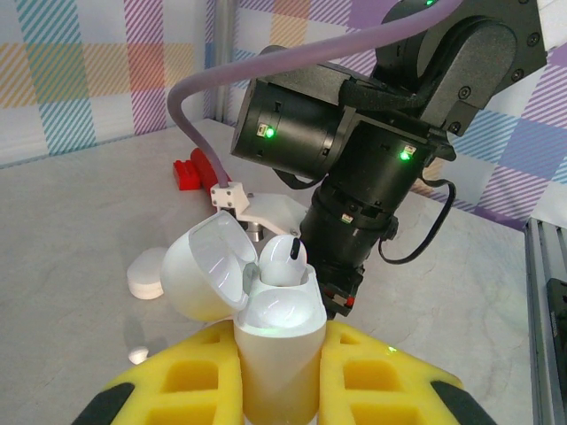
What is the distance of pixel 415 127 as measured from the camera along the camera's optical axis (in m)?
0.206

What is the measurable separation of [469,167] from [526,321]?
1.161 ft

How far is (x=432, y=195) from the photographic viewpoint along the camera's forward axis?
2.354 feet

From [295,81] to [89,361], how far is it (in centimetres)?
26.5

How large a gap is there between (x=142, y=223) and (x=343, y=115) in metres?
0.335

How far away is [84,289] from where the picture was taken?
0.340 meters

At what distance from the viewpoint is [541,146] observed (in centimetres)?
59.5

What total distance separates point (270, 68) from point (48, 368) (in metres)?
0.285

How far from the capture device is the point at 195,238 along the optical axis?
76mm

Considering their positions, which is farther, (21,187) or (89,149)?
(89,149)

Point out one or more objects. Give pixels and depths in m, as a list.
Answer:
- lid (208, 266): 0.072 m
- white disc (144, 274): 0.333 m
- open charging case (271, 329): 0.071 m

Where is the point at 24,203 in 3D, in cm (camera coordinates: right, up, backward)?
(-33.0, 1.4, -44.7)

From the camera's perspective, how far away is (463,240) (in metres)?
0.534

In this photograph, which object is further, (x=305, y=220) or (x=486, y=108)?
(x=486, y=108)

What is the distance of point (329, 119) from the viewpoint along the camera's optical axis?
198 millimetres

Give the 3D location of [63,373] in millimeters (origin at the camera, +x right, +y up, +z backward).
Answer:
(-166, -123, -266)

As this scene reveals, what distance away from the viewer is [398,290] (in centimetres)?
40.8

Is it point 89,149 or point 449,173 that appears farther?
point 449,173
